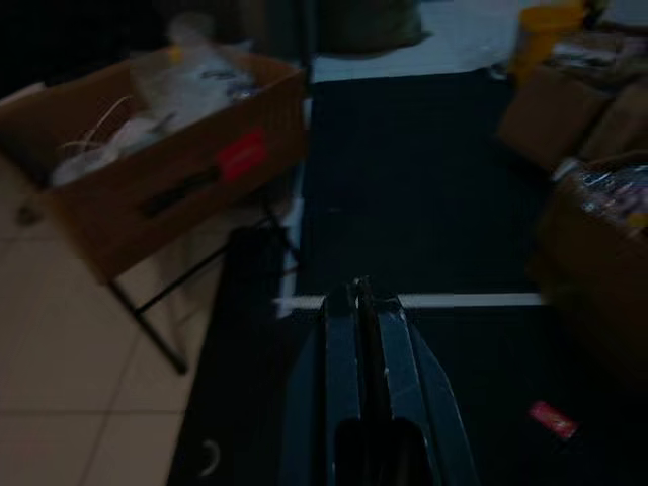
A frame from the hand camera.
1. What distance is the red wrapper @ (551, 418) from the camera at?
80.0 cm.
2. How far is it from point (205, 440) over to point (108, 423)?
22.0 cm.
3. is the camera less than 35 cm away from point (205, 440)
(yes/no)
No.
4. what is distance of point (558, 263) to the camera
87.7 cm.
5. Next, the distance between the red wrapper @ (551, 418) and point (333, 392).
90.6 cm.
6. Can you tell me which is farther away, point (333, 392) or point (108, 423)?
Point (108, 423).
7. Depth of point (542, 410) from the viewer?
81.3 cm.
